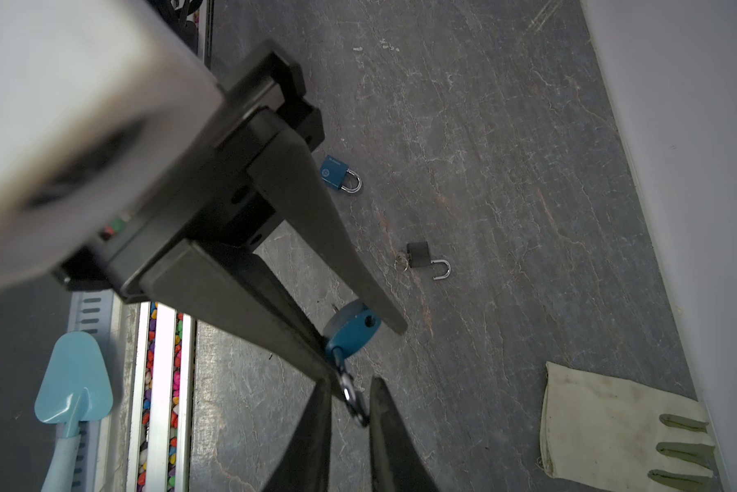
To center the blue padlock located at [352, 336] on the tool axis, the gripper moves 0.3 cm to the right and 0.6 cm up.
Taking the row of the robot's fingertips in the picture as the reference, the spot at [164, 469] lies below it.
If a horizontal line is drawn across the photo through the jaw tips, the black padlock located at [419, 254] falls above it.
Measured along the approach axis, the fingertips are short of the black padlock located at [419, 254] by 26.8 cm.
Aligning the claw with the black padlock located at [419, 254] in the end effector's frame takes 10.2 cm to the right and 10.5 cm down.
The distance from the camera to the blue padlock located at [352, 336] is 10.8 cm.
